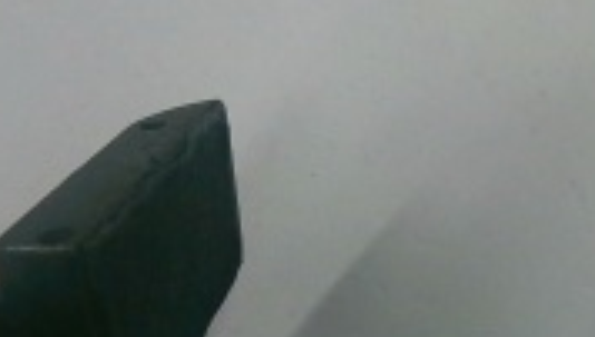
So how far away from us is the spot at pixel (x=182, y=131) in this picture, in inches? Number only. 3.6
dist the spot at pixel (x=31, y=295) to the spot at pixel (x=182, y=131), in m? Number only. 0.028
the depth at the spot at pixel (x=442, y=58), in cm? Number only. 13.6
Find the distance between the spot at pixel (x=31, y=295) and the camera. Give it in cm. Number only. 7.1
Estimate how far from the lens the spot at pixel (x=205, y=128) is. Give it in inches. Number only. 3.7
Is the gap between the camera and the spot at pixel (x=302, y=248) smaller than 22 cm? yes
